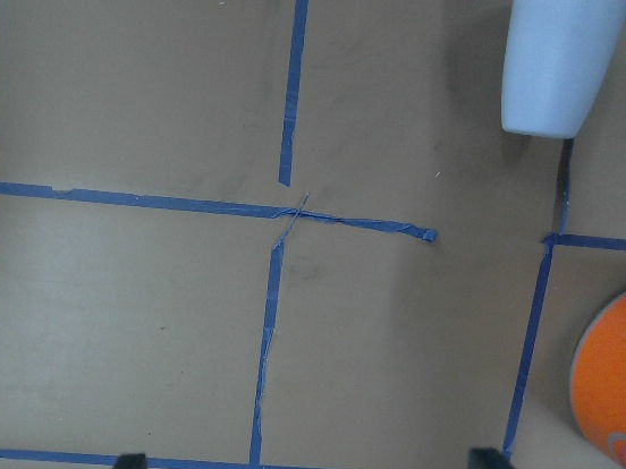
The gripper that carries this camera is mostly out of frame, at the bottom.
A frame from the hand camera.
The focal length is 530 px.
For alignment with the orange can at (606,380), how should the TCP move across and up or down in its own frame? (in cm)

right: 25.8 cm, down: 5.4 cm

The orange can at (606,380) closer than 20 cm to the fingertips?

no

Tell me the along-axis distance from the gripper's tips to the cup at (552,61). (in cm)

about 22.9 cm

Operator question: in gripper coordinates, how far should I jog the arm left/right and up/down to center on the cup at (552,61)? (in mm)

right: 187 mm, up: 184 mm

